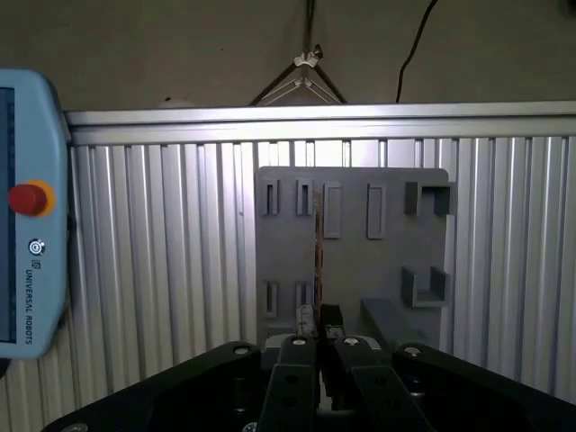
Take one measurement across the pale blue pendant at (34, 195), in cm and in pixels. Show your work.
Actual size ~ 28.9 cm
Edge pixels: (34, 72), (34, 357)
Apparent size = 357 - 72 = 285 px
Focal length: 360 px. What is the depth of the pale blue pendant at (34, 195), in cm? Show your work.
Depth = focal length * actual size / apparent size = 360 * 28.9 / 285 = 36.5 cm
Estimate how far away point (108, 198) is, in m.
0.39
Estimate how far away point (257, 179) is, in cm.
38.1
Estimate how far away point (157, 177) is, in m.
0.39
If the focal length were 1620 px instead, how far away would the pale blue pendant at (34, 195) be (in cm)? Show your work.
Depth = focal length * actual size / apparent size = 1620 * 28.9 / 285 = 164.3 cm
